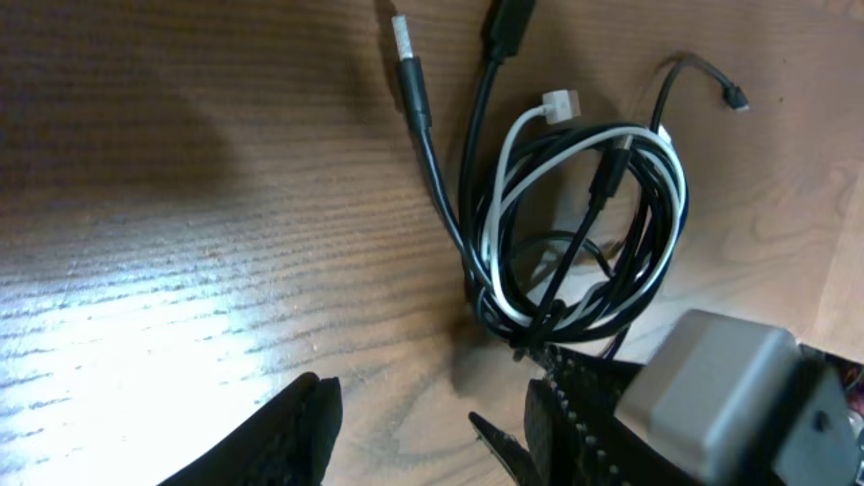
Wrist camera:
The white plug @ (559, 100), relative to the gripper: left side or right side?

right

How far into the scene is the white plug @ (559, 100), counting from the camera, in cm? Just the number.

19.6

